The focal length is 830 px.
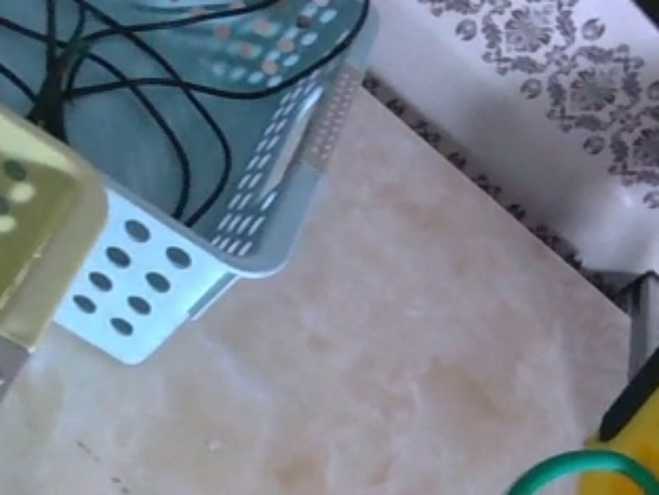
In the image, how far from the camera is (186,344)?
33.0 centimetres

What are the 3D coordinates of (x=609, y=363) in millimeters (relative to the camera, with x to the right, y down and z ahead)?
(173, 72, 506)

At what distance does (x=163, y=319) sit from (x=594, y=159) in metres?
0.395

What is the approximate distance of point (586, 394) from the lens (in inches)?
18.58

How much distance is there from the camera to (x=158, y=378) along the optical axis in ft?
1.028

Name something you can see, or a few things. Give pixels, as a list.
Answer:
- black cable (60, 9)

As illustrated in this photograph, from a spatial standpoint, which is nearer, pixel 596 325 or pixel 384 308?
pixel 384 308

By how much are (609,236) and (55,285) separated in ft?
1.595

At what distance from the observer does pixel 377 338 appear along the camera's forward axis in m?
0.398

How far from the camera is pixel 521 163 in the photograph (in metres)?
0.600

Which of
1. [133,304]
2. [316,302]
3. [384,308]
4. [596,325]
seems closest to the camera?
[133,304]

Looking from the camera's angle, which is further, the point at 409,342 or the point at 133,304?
the point at 409,342

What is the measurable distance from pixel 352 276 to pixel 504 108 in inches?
9.01

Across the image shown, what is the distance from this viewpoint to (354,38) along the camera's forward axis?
1.211 feet

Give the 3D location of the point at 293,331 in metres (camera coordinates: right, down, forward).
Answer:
(-0.016, 0.038, 0.368)

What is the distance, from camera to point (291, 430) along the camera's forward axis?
335 millimetres

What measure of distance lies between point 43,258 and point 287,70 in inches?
9.64

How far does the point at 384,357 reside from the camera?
0.392 m
